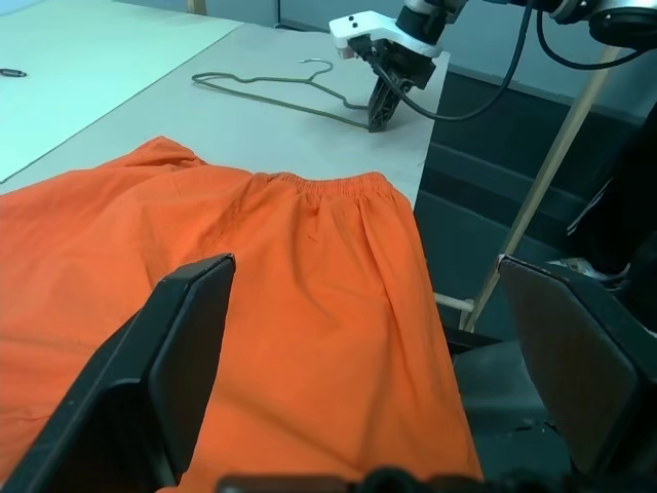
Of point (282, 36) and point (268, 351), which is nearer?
point (268, 351)

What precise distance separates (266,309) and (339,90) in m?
0.384

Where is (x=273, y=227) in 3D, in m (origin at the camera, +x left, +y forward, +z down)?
(0.040, 0.309, -0.016)

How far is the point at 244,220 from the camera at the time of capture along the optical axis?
31.9 centimetres

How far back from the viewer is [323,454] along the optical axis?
222 mm

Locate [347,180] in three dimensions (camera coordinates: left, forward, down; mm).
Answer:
(-20, 380, -64)

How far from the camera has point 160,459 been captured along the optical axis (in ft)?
0.221

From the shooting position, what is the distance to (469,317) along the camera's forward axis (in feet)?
3.356

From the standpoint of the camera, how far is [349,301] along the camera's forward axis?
0.286m

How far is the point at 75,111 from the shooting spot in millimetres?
482

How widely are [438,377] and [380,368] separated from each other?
4.4 centimetres

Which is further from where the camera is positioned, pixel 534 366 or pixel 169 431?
pixel 534 366

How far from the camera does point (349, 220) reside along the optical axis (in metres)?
0.336

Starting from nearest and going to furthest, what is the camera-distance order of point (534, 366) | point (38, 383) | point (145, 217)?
point (534, 366), point (38, 383), point (145, 217)

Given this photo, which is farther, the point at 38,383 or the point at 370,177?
the point at 370,177

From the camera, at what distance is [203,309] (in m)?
0.082

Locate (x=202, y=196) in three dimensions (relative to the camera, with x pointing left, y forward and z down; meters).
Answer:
(0.097, 0.319, -0.041)

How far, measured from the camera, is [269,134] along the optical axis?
1.525 ft

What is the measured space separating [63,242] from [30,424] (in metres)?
0.140

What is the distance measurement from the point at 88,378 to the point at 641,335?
0.287ft

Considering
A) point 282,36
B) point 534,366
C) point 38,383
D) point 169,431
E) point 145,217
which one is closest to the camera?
point 169,431

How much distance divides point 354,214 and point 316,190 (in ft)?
0.167

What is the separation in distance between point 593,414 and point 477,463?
0.713 ft
